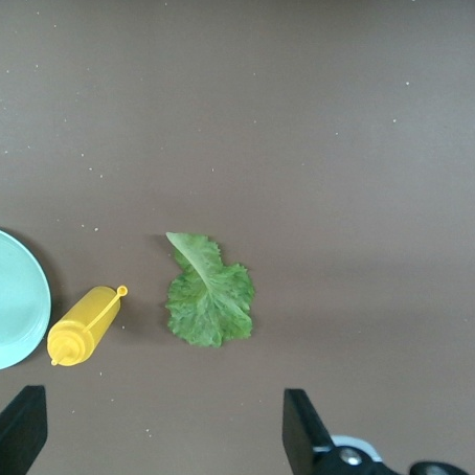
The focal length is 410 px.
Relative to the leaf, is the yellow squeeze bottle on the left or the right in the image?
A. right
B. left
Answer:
B.
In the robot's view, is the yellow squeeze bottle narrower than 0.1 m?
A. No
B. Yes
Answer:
B.
